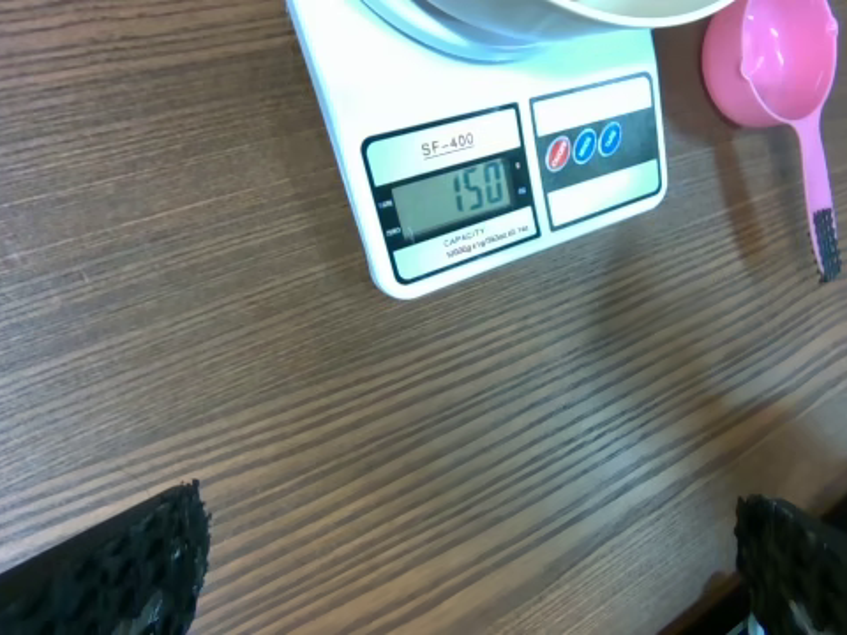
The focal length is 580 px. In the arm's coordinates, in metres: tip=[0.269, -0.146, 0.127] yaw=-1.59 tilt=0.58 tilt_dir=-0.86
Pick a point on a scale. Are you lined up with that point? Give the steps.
Scale: at (498, 143)
Where the gripper would land: (324, 377)
Gap right in the picture ≈ 0.064 m
Gap up in the picture ≈ 0.091 m
Picture right, in the arm's axes = (cos(yaw), sin(yaw)) = (cos(-1.59), sin(-1.59)) = (-0.019, -1.000)
Picture up, in the arm's axes = (-sin(yaw), cos(yaw)) = (1.000, -0.019)
Move = gap right · picture right + gap up · picture up = 0.064 · (-0.019, -1.000) + 0.091 · (1.000, -0.019) = (0.090, -0.066) m
Target = tip + move = (0.269, -0.146) + (0.090, -0.066) = (0.359, -0.212) m
Distance to move = √(0.090² + (-0.066)²) = 0.112 m
Lined up (within 0.02 m)? 0.112 ≥ 0.02, so no
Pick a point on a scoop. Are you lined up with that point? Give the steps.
Scoop: at (770, 59)
Where the gripper would land: (324, 377)
Gap right in the picture ≈ 0.234 m
Gap up in the picture ≈ 0.158 m
Picture right, in the arm's axes = (cos(yaw), sin(yaw)) = (cos(-1.59), sin(-1.59)) = (-0.019, -1.000)
Picture up, in the arm's axes = (-sin(yaw), cos(yaw)) = (1.000, -0.019)
Move = gap right · picture right + gap up · picture up = 0.234 · (-0.019, -1.000) + 0.158 · (1.000, -0.019) = (0.154, -0.237) m
Target = tip + move = (0.269, -0.146) + (0.154, -0.237) = (0.423, -0.383) m
Distance to move = √(0.154² + (-0.237)²) = 0.283 m
Lined up (within 0.02 m)? 0.283 ≥ 0.02, so no
